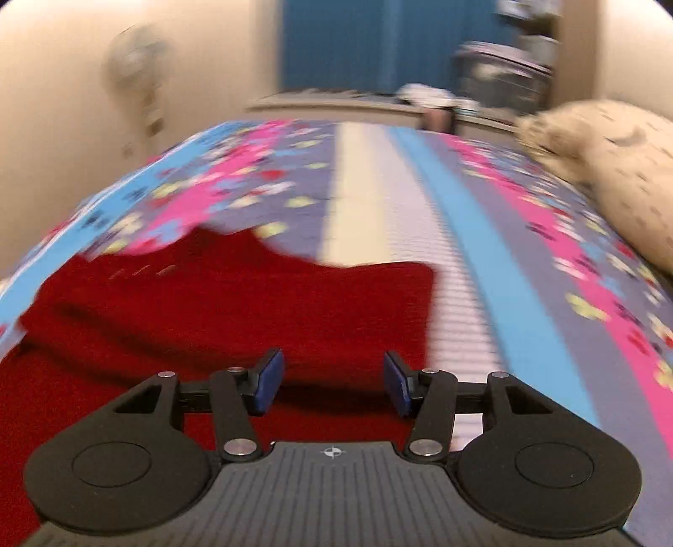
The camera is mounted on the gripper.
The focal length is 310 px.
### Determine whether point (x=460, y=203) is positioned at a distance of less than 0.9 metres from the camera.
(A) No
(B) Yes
(B)

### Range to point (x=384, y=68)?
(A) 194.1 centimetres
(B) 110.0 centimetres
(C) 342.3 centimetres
(A)

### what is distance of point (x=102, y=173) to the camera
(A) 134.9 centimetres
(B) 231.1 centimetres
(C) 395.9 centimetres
(A)

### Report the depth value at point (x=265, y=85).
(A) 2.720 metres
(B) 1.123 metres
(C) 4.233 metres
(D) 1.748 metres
(D)

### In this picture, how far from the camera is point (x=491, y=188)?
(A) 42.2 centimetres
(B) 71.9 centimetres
(B)

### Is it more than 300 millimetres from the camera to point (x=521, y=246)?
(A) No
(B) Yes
(B)

